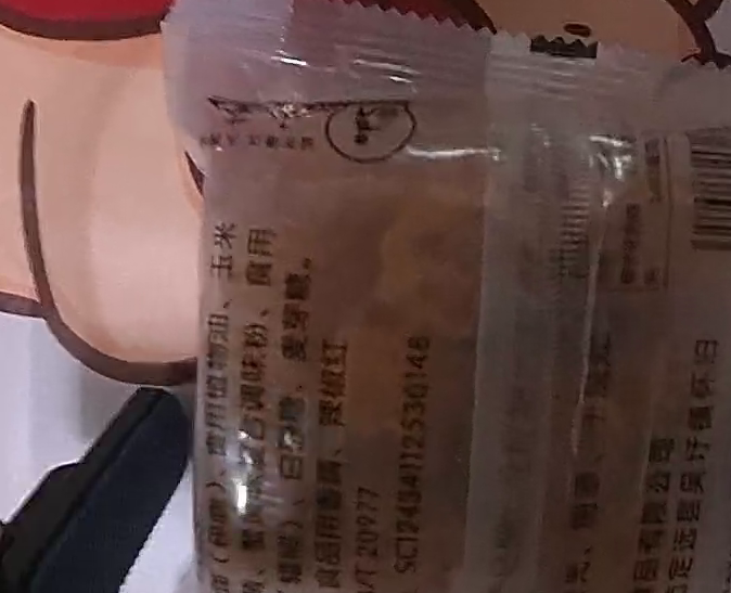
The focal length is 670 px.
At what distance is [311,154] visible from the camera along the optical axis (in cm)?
8.0

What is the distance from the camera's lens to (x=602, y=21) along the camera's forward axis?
107 mm

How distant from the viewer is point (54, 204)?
0.397ft

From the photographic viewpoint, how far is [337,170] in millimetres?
79

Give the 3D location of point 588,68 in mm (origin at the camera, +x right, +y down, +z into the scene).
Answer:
(30, -30, 83)

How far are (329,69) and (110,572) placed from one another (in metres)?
0.08

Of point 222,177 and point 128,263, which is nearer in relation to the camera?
point 222,177

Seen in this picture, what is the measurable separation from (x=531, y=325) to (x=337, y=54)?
0.04m

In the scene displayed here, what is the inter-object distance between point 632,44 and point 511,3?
0.92 inches

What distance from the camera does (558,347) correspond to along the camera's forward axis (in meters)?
0.08

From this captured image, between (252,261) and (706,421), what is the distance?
0.196 feet

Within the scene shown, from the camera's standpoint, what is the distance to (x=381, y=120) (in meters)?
0.08

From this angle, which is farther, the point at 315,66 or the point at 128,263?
the point at 128,263

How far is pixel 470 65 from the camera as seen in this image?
3.27 inches

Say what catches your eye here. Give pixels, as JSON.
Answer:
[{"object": "clear packet", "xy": [467, 322]}]

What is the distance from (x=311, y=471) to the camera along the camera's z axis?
0.265 ft

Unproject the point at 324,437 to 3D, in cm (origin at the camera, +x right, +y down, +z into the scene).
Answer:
(-0.5, 1.7, 8.0)
